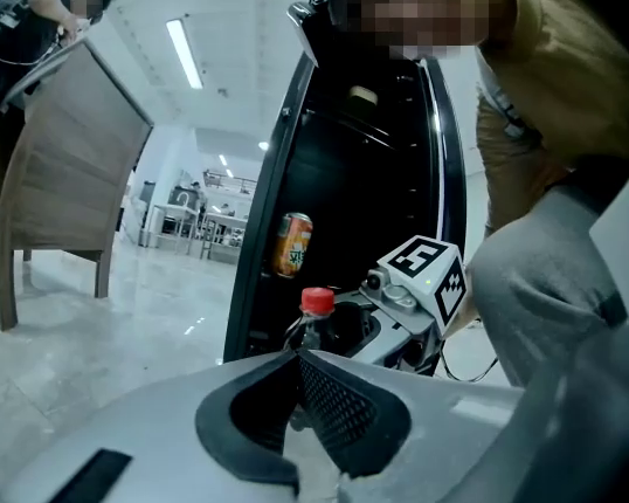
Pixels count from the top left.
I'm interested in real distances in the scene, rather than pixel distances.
The distance from pixel 402,343 to pixel 439,314 is 0.042 m.
Pixel 428,276 is at a depth of 0.145 m.
In this image, the depth of pixel 424,300 is roughly 0.137 m.
The z-distance from the camera to pixel 436,288 is 0.134 m.
